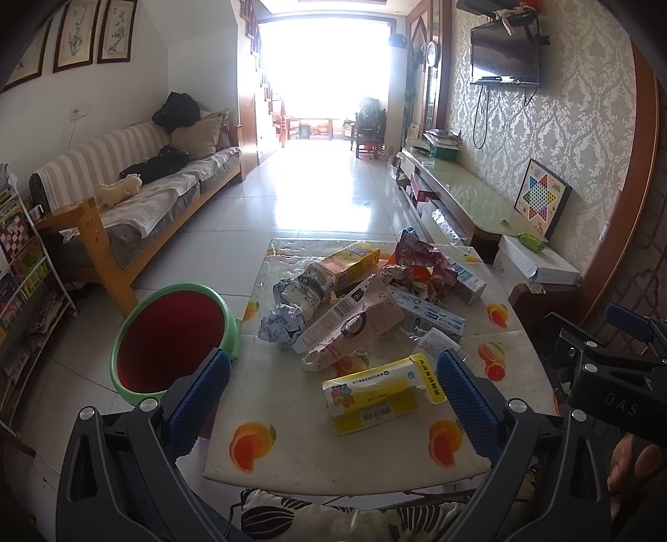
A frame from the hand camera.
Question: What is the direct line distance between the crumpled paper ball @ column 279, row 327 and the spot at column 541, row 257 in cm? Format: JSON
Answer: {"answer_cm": 89.2}

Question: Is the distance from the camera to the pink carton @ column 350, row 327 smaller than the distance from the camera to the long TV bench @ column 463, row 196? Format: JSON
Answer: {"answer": true}

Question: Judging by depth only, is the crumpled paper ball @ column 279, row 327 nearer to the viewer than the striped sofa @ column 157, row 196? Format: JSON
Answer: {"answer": true}

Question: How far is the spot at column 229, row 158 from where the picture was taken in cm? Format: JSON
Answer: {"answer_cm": 187.5}

